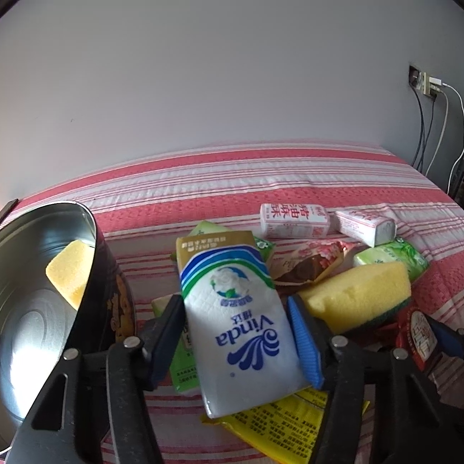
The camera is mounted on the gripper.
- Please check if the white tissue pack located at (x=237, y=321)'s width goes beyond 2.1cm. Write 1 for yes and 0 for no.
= 1
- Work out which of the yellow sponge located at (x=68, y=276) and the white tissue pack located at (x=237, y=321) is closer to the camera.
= white tissue pack
